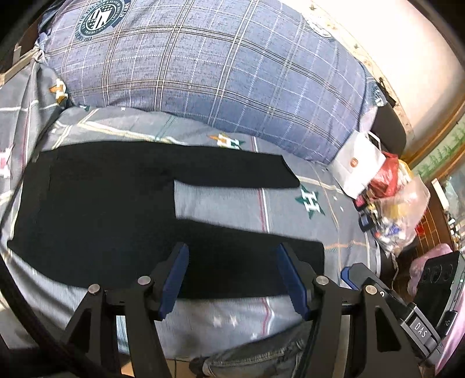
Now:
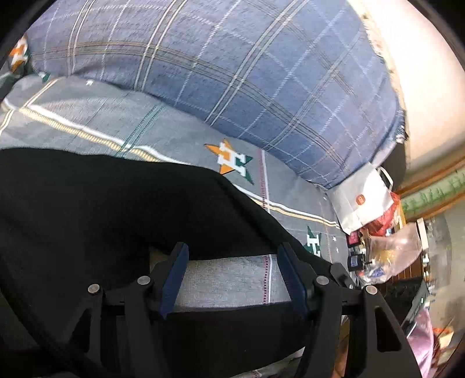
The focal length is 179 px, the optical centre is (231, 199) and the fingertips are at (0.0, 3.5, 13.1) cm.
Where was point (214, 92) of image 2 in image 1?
[207, 102]
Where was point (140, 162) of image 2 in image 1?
[167, 144]
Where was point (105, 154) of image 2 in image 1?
[145, 141]
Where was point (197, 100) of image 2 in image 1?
[197, 110]
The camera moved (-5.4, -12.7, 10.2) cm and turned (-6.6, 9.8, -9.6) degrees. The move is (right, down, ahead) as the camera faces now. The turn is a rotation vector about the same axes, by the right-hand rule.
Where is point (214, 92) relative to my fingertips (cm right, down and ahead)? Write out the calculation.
Match in image 1: (207, 102)
Lens distortion: too large to triangulate
Depth by eye ≈ 27.4 cm
Right of the camera ≈ -3.0 cm
Down from the camera ≈ -18.8 cm
Offset = (right, down, depth) − fingertips = (-3.0, -18.8, 27.4) − (0.0, 3.5, 13.1) = (-3.0, -22.3, 14.3) cm
Between the fingers? no
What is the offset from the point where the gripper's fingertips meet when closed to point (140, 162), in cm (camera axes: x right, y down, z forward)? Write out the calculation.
Match in image 1: (167, 144)
Lens distortion: too large to triangulate
Depth by eye ≈ 18.7 cm
Right of the camera ≈ -10.6 cm
Down from the camera ≈ -4.4 cm
Offset = (right, down, depth) − fingertips = (-10.6, -4.4, 18.7) − (0.0, 3.5, 13.1) = (-10.6, -7.9, 5.6) cm
Between the fingers? no
